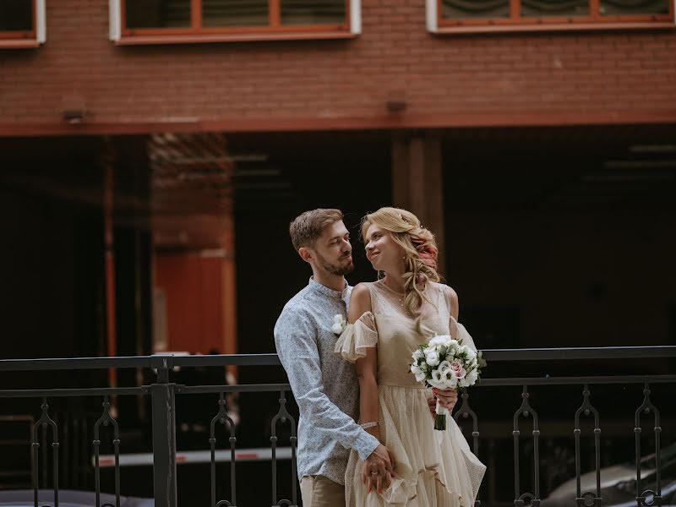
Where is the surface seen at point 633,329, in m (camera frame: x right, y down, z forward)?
(6.37, 1.65, 38.32)

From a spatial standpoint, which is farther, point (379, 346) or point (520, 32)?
point (520, 32)

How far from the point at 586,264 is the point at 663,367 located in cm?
279

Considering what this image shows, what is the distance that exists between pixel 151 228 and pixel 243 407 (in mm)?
9410

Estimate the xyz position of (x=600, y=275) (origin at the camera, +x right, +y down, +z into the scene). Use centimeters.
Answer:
(563, 46, 3817)

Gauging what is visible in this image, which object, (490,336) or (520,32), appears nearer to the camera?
(520,32)

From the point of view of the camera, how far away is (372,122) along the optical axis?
20.4 metres

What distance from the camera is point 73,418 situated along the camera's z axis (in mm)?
28314

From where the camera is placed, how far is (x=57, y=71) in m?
20.6

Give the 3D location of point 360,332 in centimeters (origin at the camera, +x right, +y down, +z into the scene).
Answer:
(9, 31, 707)

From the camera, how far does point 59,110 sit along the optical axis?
67.6 ft

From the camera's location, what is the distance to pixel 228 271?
61176 mm

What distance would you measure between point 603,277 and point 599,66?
18.2m

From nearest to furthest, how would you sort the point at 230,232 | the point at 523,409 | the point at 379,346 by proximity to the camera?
the point at 379,346 → the point at 523,409 → the point at 230,232

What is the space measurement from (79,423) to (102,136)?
9.31m

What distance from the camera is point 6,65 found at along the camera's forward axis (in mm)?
20695

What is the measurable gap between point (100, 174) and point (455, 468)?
64.8 feet

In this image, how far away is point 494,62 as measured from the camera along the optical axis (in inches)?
800

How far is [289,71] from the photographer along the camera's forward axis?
20.4 m

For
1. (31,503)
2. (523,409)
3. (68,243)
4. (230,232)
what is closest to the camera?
(523,409)

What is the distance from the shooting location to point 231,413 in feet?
126

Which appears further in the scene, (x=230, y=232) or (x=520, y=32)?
(x=230, y=232)

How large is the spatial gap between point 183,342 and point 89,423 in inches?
1354
